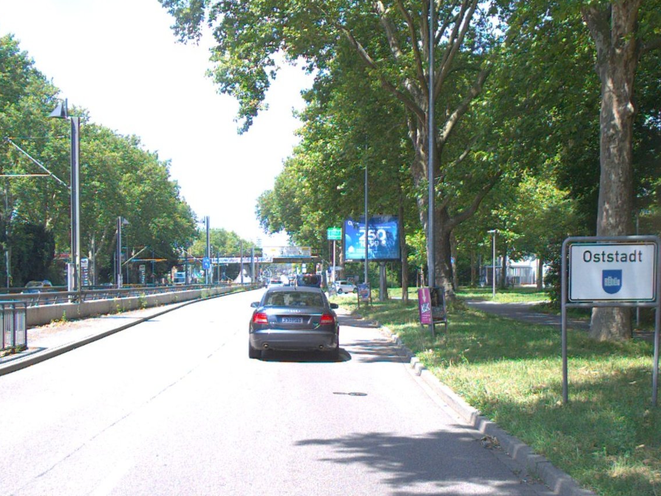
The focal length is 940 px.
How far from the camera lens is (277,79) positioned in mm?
32653

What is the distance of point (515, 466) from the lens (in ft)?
26.3

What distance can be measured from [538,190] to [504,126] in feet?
127

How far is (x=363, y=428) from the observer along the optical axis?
10102 millimetres

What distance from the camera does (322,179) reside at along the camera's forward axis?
51.7 metres

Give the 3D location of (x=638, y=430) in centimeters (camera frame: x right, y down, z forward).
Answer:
(276, 156, 838)

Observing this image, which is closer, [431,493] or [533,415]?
[431,493]

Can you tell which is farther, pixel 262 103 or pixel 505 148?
pixel 262 103

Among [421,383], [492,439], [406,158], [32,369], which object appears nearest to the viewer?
[492,439]

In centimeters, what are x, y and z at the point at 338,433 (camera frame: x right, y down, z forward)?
(9, 187, 985)

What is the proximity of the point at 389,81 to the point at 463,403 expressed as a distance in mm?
25584

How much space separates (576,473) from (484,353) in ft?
33.9

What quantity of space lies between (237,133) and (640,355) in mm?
18918

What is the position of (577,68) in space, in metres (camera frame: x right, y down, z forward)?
(5.79, -4.01, 22.14)

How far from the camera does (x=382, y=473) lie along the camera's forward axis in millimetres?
7733

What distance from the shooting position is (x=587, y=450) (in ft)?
25.7

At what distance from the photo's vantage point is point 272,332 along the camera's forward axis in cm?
1774

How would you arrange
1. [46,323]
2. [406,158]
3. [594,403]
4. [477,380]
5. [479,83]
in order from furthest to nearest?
[406,158], [479,83], [46,323], [477,380], [594,403]

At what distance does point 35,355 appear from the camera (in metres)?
18.2

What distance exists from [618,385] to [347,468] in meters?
5.52

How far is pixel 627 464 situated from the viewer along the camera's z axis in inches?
281

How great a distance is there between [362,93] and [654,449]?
3777cm

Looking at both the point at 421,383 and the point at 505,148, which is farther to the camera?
the point at 505,148
